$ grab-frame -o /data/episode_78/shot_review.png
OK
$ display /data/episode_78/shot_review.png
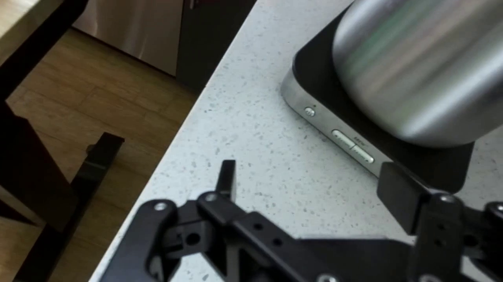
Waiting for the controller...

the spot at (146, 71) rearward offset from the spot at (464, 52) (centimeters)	110.7
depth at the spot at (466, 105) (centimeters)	19.2
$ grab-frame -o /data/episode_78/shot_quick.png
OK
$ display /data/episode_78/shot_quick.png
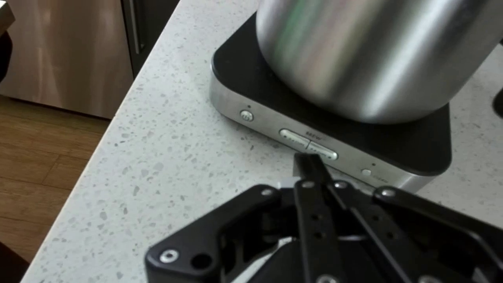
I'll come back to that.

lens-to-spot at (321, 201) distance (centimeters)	10.8
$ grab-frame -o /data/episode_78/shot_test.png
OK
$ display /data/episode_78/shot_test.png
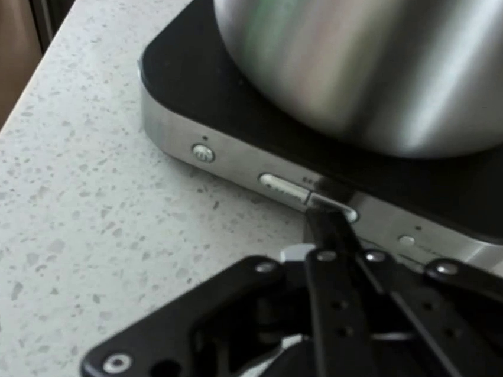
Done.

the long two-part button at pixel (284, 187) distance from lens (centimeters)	17.2
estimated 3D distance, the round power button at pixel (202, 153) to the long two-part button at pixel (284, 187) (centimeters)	3.5
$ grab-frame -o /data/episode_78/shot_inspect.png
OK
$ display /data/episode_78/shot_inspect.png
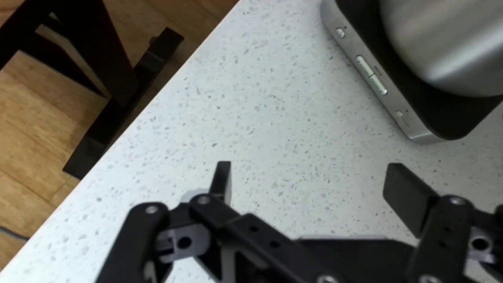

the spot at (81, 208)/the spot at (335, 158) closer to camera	spot at (81, 208)
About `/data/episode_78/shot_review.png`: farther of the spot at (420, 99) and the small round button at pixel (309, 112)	small round button at pixel (309, 112)
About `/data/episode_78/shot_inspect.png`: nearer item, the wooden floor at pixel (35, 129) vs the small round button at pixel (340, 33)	small round button
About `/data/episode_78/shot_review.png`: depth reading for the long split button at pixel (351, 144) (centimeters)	23.7
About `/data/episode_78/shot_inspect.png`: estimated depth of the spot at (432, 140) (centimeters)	24.8
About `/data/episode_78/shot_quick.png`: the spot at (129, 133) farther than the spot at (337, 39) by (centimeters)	3.4
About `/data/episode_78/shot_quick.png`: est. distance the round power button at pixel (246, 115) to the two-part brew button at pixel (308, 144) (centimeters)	4.5
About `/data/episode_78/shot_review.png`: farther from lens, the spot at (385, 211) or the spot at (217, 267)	spot at (385, 211)
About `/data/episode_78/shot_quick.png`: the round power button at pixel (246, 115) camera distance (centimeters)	19.4
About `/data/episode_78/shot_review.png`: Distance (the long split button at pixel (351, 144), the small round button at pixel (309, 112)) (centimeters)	4.3
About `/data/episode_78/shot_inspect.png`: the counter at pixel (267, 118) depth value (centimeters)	24.4
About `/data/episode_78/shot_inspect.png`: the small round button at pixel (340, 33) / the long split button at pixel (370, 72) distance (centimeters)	4.3
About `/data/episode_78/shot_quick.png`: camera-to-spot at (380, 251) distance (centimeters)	8.3
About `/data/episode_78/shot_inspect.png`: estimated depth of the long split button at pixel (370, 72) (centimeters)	25.0
